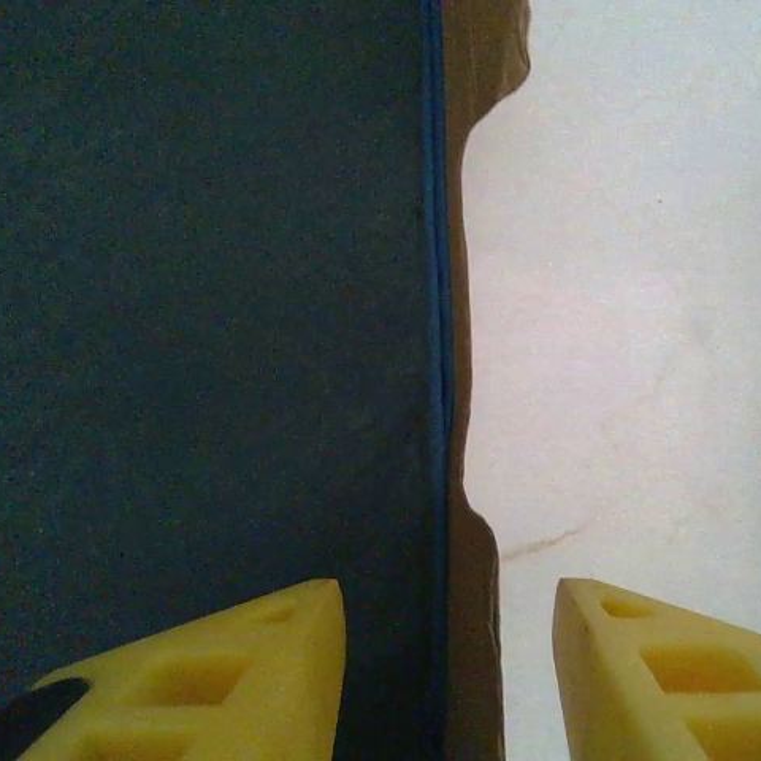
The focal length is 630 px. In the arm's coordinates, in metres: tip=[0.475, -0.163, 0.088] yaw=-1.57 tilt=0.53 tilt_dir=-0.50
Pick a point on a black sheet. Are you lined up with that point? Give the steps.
Black sheet: pixel (181, 416)
Where the gripper would land: (389, 537)
Offset right in the image ≈ -0.044 m
Offset up in the image ≈ 0.028 m
Image right, in the arm's axes = (cos(yaw), sin(yaw)) = (cos(-1.57), sin(-1.57)) = (0.001, -1.000)
Image up, in the arm's axes = (-sin(yaw), cos(yaw)) = (1.000, 0.001)
Move = offset right × image right + offset up × image up = -0.044 × (0.001, -1.000) + 0.028 × (1.000, 0.001) = (0.028, 0.044) m
New position = tip + move = (0.475, -0.163) + (0.028, 0.044) = (0.503, -0.119) m
Length of the move = √(0.028² + 0.044²) = 0.052 m
Lined up (within 0.02 m)? 0.052 ≥ 0.02, so no
